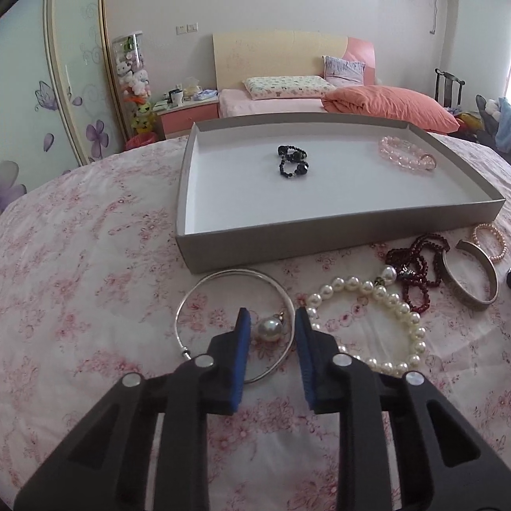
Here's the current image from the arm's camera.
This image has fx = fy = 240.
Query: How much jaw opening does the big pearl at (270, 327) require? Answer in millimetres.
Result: 14 mm.
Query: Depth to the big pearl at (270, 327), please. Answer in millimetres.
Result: 123 mm.
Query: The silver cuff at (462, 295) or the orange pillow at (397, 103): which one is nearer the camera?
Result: The silver cuff.
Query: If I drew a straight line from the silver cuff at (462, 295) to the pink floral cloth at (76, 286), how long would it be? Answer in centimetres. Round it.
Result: 29 cm.
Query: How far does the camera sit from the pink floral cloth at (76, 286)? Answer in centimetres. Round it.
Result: 14 cm.
